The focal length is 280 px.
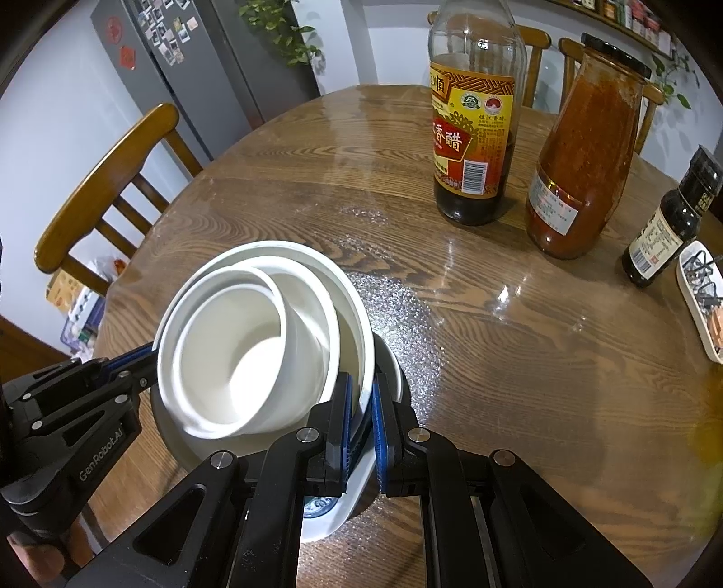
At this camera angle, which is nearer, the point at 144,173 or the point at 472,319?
the point at 472,319

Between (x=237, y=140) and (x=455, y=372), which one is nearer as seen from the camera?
(x=455, y=372)

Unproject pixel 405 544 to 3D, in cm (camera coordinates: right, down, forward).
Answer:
(2.9, 14.8, 12.7)

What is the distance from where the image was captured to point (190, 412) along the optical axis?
0.111 meters

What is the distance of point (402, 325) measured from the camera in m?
0.194

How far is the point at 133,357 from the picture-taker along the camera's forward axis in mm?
122

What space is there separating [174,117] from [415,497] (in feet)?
2.356

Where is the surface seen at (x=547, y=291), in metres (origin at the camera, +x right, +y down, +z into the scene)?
(0.149, -0.014, 0.183)

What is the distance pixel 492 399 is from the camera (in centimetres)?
15.9

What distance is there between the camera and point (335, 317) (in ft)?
0.389

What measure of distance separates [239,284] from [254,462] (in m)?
0.093

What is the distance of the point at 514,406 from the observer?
15.4 cm

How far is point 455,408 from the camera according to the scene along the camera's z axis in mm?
162

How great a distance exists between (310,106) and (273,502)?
0.549 m

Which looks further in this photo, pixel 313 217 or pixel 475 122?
pixel 313 217

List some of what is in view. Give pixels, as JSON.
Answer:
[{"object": "plate", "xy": [357, 493]}]

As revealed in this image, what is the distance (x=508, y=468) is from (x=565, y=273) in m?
0.196

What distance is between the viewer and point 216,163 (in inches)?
14.53
